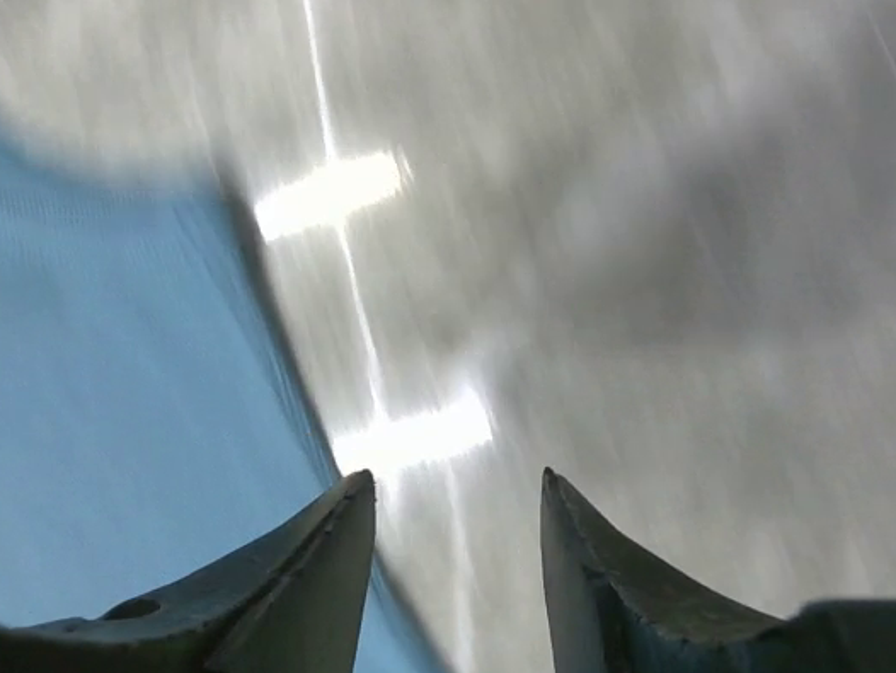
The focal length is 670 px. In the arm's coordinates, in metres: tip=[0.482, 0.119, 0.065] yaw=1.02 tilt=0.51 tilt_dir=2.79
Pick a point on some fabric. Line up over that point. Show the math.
Fabric: pixel (118, 433)
Spot straight below the gripper: (479, 412)
Offset right in the image ≈ -0.111 m
Offset up in the image ≈ -0.010 m
Image right, in the arm's axes = (cos(yaw), sin(yaw)) = (cos(1.02), sin(1.02)) = (0.523, 0.852)
Image up, in the arm's axes = (-sin(yaw), cos(yaw)) = (-0.852, 0.523)
Move = offset right × image right + offset up × image up = -0.111 × (0.523, 0.852) + (-0.010) × (-0.852, 0.523) = (-0.050, -0.100) m
Target = tip + move = (0.482, 0.119) + (-0.050, -0.100) = (0.432, 0.019) m
Distance to move = √((-0.050)² + (-0.100)²) = 0.112 m
Lined up before moving (within 0.02 m)? 0.112 ≥ 0.02, so no
